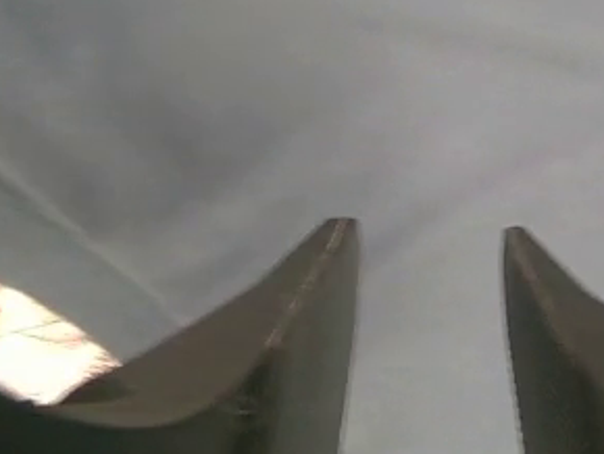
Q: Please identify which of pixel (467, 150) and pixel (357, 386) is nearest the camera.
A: pixel (467, 150)
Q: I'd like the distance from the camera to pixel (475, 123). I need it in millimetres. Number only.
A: 203
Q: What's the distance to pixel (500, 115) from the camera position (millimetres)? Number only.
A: 202
